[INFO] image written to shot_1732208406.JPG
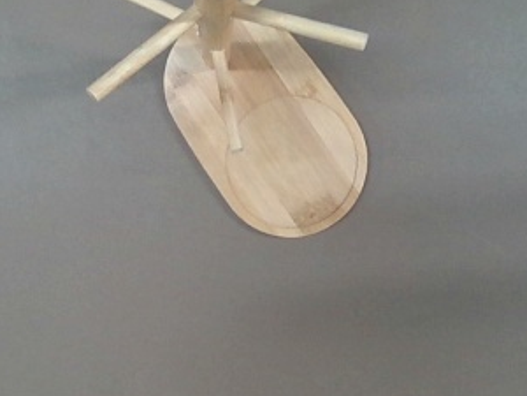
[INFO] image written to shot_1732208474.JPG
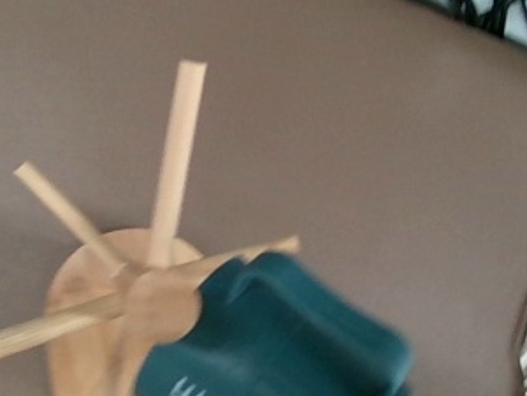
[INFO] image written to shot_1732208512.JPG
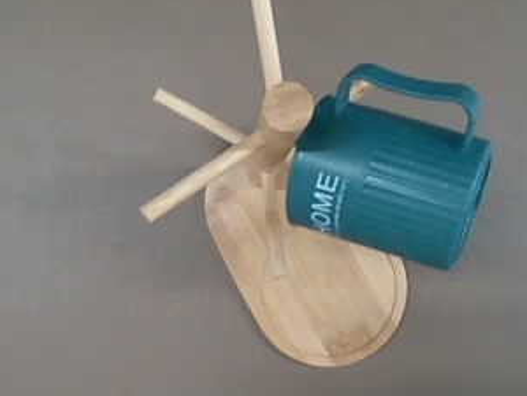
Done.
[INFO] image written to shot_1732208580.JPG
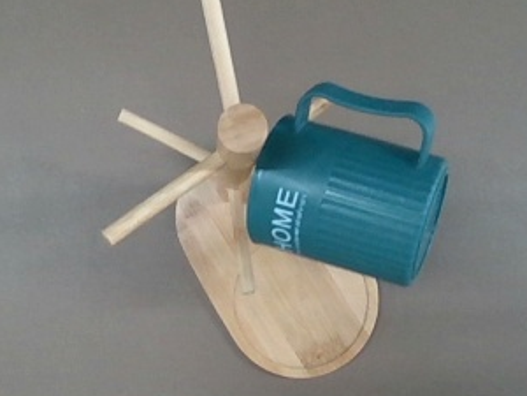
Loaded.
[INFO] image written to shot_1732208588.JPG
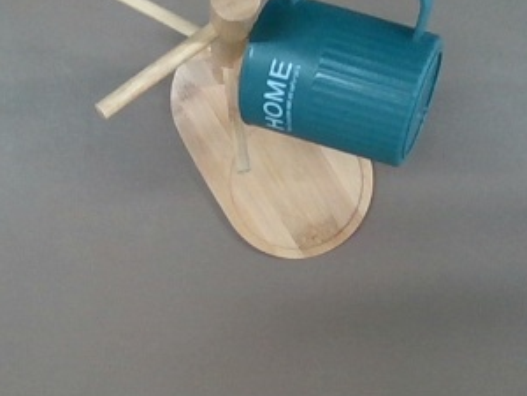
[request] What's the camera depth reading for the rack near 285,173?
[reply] About 0.611 meters.
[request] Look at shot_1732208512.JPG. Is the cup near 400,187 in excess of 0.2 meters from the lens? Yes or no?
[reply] Yes.
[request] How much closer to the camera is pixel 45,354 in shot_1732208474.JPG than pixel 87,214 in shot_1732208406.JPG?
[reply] 0.142 meters.
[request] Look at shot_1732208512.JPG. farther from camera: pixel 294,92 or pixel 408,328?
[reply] Pixel 408,328.
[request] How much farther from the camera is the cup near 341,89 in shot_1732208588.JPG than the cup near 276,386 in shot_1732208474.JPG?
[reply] 0.110 meters.
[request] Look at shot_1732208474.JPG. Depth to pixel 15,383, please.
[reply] About 0.472 meters.
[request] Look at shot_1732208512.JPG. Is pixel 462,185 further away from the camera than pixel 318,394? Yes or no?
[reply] No.
